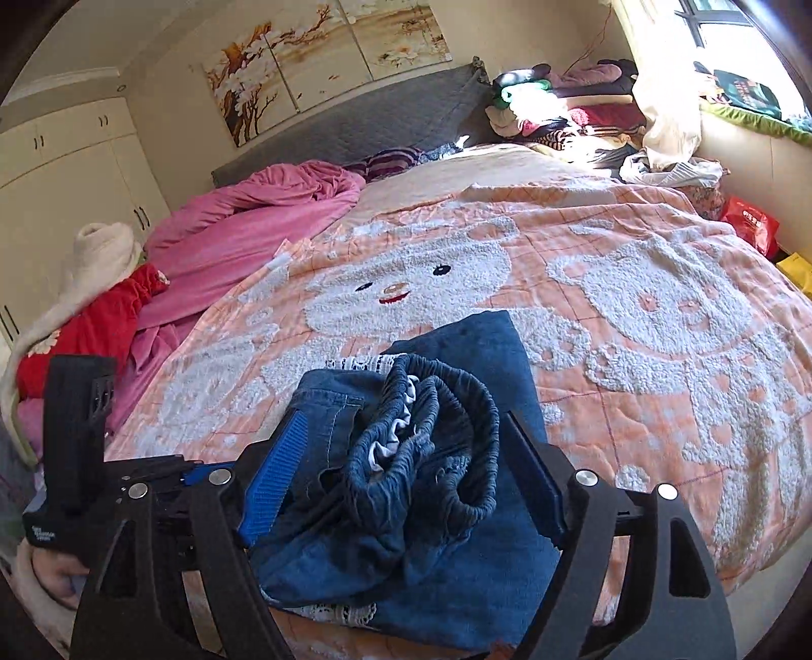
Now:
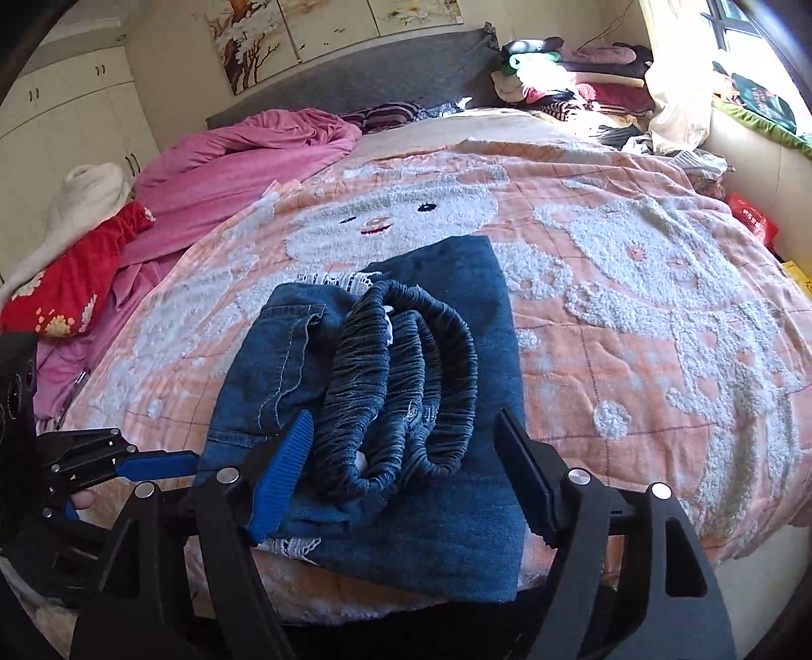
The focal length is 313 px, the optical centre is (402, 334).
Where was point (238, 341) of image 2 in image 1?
[270, 420]
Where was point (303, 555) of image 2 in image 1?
[363, 623]
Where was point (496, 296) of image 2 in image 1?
[519, 371]
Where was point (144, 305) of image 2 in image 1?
[165, 370]
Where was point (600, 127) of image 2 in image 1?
[596, 151]
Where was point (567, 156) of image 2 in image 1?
[571, 196]
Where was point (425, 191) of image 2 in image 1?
[437, 252]
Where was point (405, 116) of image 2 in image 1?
[406, 160]
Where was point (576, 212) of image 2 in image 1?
[587, 263]
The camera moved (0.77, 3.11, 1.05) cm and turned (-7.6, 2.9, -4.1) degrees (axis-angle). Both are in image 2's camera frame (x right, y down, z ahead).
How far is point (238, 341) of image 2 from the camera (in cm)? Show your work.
Same point in image 1: (270, 420)
Lens distortion: too large to triangulate
Estimated depth ≈ 27.6 cm
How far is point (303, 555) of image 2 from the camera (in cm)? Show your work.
Same point in image 1: (363, 623)
Lens distortion: too large to triangulate
Estimated depth ≈ 11.8 cm
